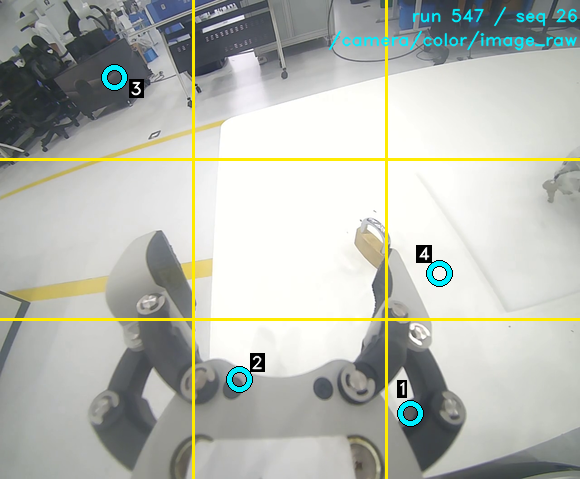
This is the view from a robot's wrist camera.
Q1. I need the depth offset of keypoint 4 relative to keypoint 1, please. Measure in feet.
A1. 0.5 feet.

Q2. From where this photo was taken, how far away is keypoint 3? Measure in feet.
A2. 8.8 feet.

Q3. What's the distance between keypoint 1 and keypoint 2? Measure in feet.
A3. 0.2 feet.

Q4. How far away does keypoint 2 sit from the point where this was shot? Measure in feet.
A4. 0.2 feet.

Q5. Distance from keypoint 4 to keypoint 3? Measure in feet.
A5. 13.3 feet.

